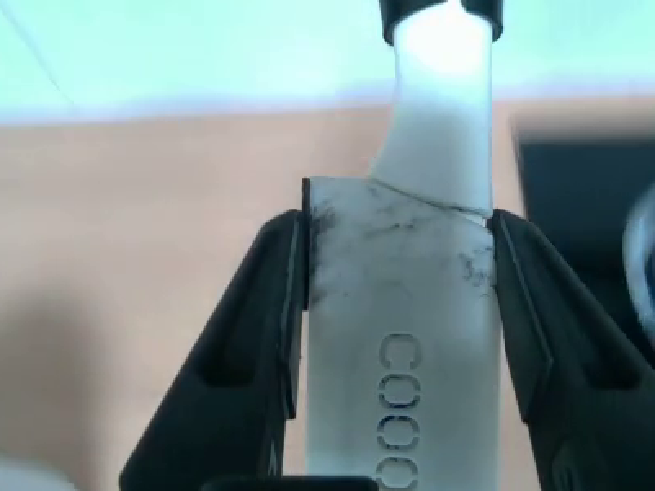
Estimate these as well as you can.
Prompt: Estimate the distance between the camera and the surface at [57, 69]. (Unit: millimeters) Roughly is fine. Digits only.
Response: 574

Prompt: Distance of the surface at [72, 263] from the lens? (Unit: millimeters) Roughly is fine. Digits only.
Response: 524

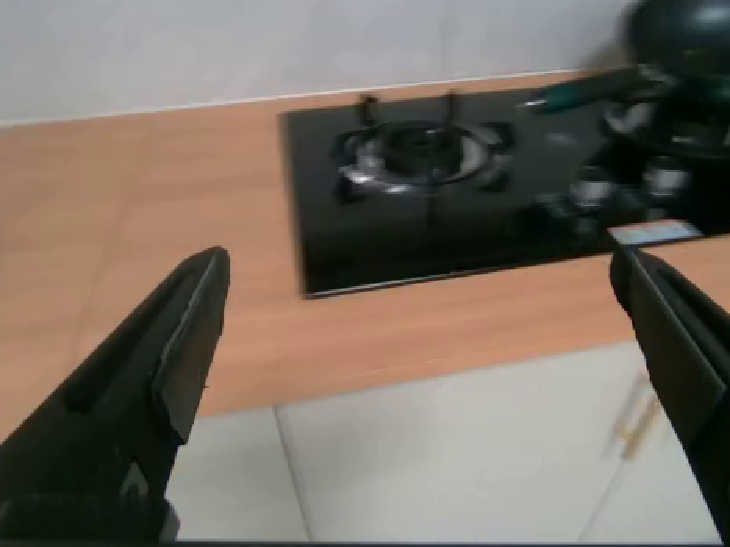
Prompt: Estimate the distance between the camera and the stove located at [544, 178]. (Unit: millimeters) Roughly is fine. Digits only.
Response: 559

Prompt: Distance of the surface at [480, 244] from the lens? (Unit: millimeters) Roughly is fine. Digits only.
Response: 487

